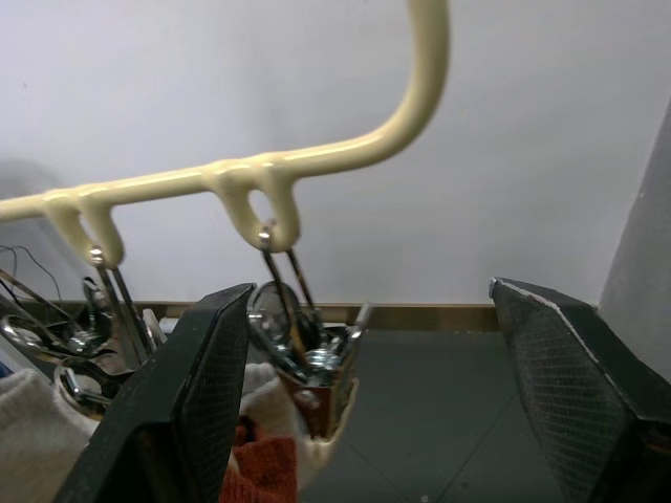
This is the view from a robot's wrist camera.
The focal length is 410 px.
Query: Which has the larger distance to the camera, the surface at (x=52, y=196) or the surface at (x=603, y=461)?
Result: the surface at (x=52, y=196)
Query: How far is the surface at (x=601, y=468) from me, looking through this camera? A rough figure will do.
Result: approx. 6 cm
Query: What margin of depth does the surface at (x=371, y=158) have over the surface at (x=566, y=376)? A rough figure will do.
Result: approx. 5 cm
